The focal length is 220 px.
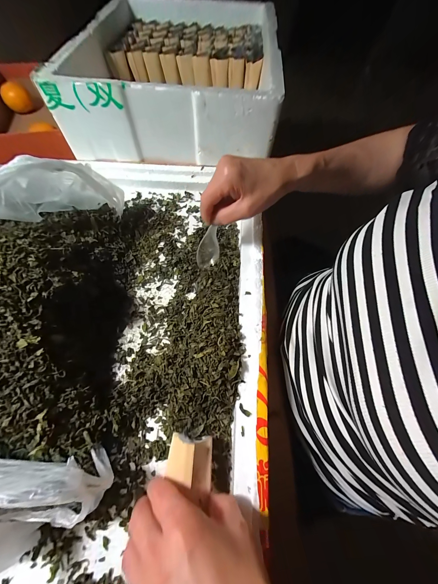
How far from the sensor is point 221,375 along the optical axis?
0.248 meters

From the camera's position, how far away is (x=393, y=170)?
0.294 meters

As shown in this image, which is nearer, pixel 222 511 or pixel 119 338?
pixel 222 511

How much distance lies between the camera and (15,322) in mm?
216

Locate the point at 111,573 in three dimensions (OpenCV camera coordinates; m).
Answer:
(-0.097, 0.251, 0.203)

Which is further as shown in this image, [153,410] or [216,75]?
[216,75]

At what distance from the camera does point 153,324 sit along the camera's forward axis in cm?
30.6

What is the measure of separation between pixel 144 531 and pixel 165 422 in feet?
0.311

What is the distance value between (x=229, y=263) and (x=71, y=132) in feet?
1.141

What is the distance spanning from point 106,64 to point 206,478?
681 millimetres

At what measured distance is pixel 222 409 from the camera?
0.252m

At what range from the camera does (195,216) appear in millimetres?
394

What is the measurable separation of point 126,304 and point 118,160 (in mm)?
282

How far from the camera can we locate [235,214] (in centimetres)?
26.2

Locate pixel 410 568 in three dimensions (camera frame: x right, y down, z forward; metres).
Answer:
(0.190, 0.275, 0.227)

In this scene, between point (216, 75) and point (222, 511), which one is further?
point (216, 75)

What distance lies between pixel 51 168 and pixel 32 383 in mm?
238

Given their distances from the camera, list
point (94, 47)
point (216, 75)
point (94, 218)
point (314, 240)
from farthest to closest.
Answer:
point (314, 240) > point (216, 75) > point (94, 47) > point (94, 218)

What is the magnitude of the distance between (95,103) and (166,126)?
104 mm

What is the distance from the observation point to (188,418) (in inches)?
9.96

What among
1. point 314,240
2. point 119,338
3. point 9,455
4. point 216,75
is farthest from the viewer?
point 314,240

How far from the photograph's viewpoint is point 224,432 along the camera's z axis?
0.248m

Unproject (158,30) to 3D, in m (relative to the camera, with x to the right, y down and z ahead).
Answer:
(-0.146, -0.627, 0.522)
